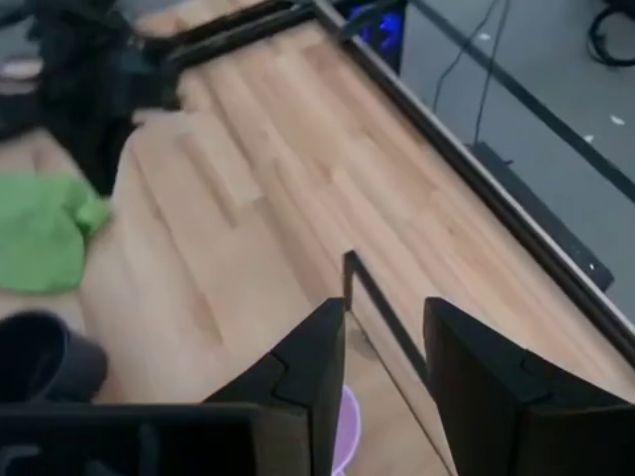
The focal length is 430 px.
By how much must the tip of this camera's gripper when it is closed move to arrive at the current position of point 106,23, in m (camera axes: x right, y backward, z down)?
(-0.193, -0.260, -0.198)

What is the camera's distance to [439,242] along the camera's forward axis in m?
0.564

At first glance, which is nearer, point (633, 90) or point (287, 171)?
point (287, 171)

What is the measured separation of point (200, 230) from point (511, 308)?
421mm

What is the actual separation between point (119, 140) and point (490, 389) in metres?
0.425

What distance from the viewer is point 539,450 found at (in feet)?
0.182

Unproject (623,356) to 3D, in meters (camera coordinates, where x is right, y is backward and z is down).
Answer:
(0.357, -0.467, 0.138)

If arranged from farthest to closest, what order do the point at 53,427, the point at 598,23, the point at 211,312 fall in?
the point at 598,23 > the point at 211,312 > the point at 53,427

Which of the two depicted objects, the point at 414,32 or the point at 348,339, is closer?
the point at 348,339

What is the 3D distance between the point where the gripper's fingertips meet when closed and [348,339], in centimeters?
37.1

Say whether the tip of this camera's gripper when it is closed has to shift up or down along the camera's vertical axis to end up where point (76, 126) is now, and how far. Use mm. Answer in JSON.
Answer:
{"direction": "up", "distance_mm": 116}

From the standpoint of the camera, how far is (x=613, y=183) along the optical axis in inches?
63.88

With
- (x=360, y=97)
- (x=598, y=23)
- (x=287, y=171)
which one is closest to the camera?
(x=287, y=171)

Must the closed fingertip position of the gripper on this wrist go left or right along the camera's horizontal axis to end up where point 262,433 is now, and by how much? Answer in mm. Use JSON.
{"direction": "left", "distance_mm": 23}

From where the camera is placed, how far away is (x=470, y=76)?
6.641 feet

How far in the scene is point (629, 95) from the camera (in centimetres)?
184.6

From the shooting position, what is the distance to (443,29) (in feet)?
7.285

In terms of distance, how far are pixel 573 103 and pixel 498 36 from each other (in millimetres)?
571

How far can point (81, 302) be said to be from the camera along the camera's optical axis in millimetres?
563

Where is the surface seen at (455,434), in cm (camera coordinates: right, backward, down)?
(2.8, -8.5, 4.0)

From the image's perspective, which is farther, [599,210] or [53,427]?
[599,210]

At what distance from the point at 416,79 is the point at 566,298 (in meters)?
1.758

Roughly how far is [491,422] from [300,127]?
0.657m

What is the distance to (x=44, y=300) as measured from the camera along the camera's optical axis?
56.9cm

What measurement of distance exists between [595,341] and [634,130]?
1.750m

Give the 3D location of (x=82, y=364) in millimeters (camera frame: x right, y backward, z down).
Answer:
(-244, -463, 132)

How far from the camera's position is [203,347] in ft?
1.698
